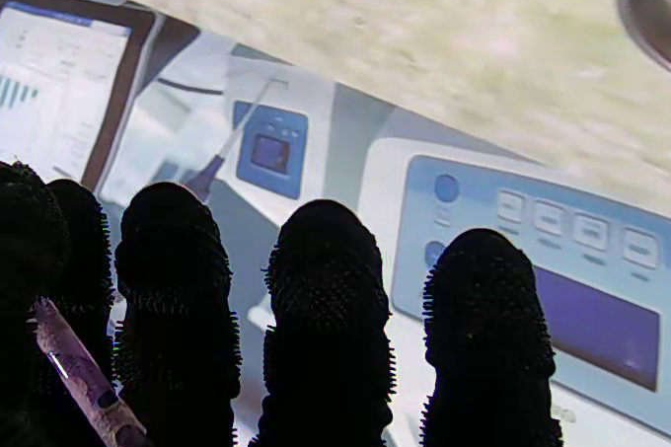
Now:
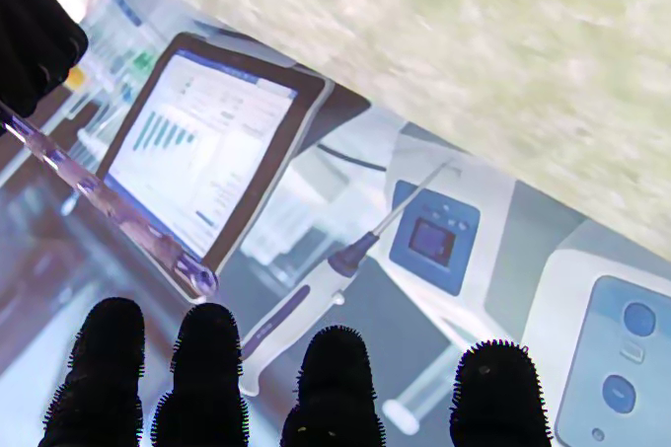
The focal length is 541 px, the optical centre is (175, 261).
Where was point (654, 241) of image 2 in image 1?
[444, 115]
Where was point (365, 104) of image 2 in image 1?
[195, 31]
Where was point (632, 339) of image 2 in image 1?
[442, 207]
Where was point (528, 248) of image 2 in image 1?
[351, 143]
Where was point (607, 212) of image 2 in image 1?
[403, 96]
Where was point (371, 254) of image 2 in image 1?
[219, 175]
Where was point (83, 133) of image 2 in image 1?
out of view
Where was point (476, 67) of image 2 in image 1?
out of view
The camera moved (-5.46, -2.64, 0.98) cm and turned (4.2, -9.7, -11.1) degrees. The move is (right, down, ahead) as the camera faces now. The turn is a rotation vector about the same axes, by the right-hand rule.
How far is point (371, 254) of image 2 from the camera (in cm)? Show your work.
Match in image 1: (219, 175)
Lens distortion: small
Corrected for the turn = (219, 175) rotated by (-4.2, 9.7, 11.1) degrees = (325, 232)
Disparity in x = 325 - 371 = -46 px
Pixels from centre = 325 - 175 = 150 px
Depth = (focal length * move right - pixels from centre * move ahead) / disparity = (541 * (-5.46) - 150 * 0.98) / (-46) = (-2953.86 - 147) / (-46) = -3100.86 / (-46) = 67.4 cm
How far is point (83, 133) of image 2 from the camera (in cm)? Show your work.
Match in image 1: out of view, so can't triangulate
Estimated depth: about 108.9 cm
